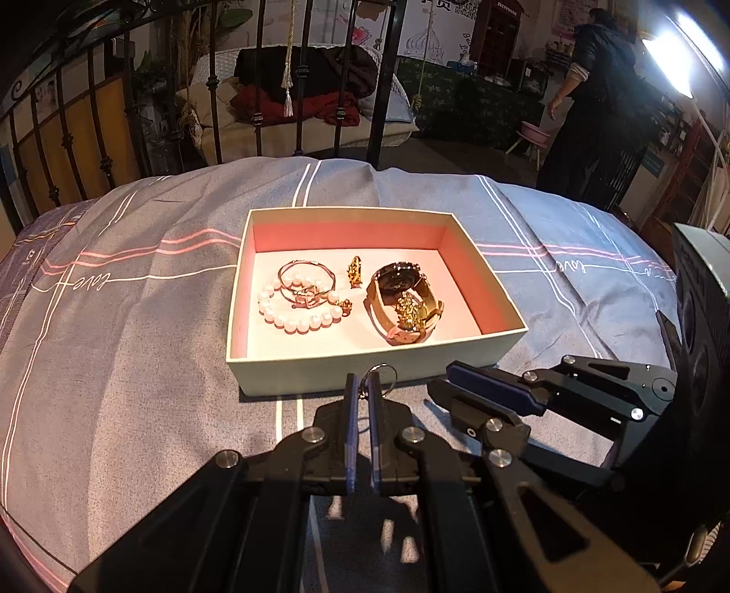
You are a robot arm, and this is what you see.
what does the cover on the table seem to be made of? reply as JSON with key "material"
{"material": "fabric"}
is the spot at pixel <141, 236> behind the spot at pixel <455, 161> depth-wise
Nope.
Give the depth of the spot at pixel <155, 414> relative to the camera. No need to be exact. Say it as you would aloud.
Fourteen centimetres.
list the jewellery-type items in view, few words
watch, beaded bracelet, bangle, gold ornaments, silver ring
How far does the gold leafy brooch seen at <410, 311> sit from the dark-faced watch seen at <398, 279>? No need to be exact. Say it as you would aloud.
Three centimetres.
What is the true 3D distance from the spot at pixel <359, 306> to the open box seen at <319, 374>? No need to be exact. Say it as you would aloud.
Nine centimetres.
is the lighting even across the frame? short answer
no, bright on the table, dim background
